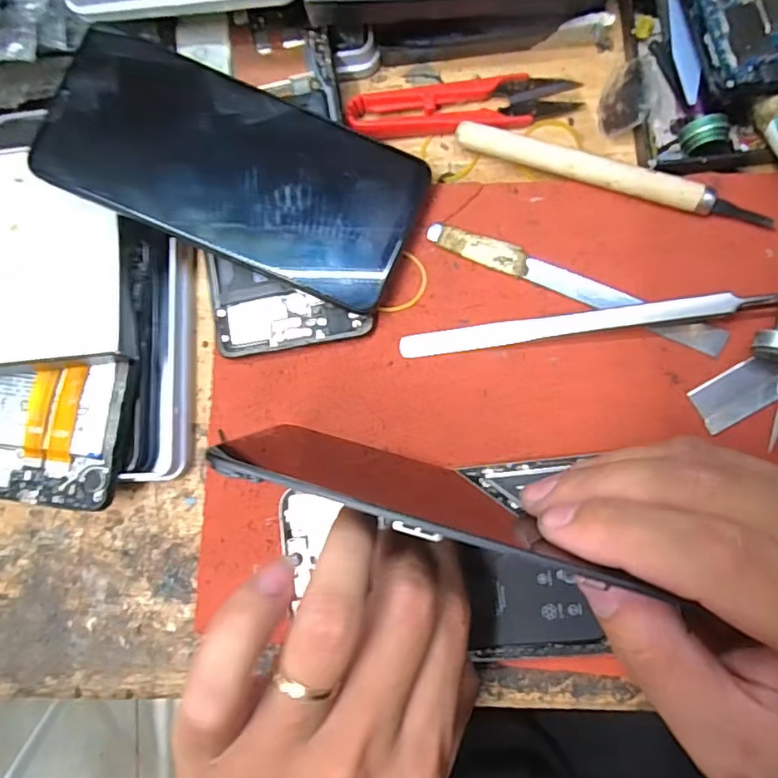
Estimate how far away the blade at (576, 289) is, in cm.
22.9
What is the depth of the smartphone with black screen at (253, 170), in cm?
22.8
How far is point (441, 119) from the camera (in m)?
0.240
